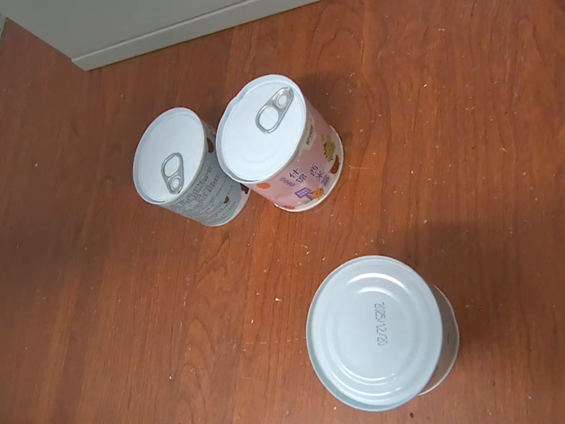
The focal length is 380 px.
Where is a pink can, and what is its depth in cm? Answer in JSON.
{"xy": [278, 146], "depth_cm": 25.5}
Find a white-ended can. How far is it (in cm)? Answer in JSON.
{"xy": [383, 339], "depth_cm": 19.9}
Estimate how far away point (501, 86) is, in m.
0.258
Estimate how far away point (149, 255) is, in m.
0.377
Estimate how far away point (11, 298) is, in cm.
46.9
